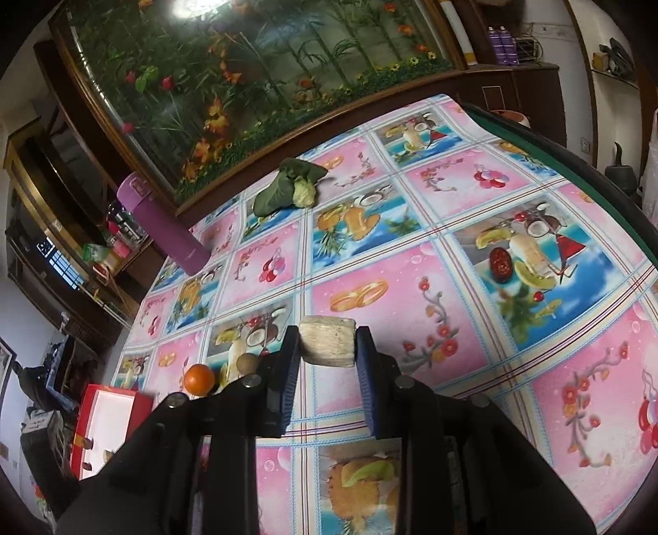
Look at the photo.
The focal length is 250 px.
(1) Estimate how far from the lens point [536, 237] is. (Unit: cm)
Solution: 16.2 cm
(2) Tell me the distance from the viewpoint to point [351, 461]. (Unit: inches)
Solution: 5.1 in
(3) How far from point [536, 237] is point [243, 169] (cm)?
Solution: 127.6 cm
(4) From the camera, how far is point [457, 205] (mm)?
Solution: 234 mm
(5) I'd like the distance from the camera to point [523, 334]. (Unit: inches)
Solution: 5.0 in
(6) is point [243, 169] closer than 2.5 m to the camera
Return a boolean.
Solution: true
